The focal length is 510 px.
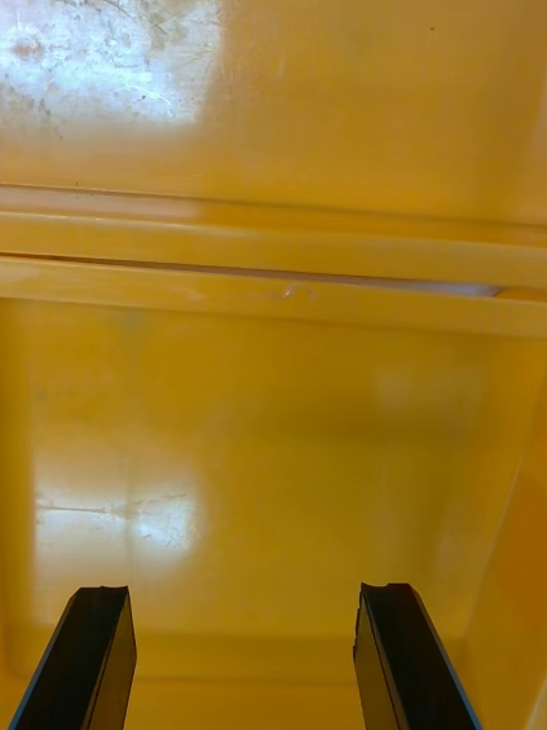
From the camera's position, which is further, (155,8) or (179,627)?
(179,627)

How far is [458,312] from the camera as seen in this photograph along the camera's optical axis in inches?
7.70

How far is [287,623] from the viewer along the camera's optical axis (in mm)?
328

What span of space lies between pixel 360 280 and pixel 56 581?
258 mm

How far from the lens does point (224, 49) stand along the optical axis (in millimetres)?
213

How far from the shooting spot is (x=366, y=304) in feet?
0.629

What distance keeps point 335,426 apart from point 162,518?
0.114m

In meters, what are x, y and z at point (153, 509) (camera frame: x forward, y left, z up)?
(0.290, 0.069, -0.083)

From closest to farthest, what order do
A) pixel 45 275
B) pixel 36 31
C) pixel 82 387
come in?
pixel 45 275, pixel 36 31, pixel 82 387

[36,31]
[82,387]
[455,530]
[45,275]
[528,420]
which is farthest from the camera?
[455,530]

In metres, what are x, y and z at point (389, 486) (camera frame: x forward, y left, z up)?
(0.298, -0.067, -0.070)

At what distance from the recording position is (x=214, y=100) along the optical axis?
0.220 m

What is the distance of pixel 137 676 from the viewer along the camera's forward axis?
33.4 centimetres

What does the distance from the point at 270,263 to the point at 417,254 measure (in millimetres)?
53

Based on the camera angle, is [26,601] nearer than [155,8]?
No

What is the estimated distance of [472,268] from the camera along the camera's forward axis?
7.46 inches

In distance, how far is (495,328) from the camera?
7.84 inches

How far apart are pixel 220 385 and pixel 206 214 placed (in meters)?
0.089

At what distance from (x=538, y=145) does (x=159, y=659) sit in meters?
0.367

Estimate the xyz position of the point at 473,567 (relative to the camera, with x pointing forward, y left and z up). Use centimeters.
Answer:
(32.5, -12.6, -12.8)

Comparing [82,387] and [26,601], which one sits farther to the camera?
[26,601]

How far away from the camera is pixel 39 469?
0.904 feet

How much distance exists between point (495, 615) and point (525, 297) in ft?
0.722
